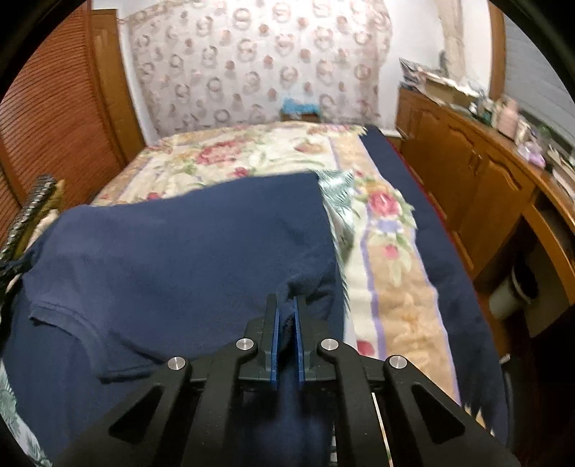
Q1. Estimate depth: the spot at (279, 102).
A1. 1.56m

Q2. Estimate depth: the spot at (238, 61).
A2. 1.28m

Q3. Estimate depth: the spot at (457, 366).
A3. 0.32m

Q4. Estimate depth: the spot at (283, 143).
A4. 0.99m

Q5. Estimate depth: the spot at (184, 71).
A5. 1.30m

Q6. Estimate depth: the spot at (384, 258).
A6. 0.52m

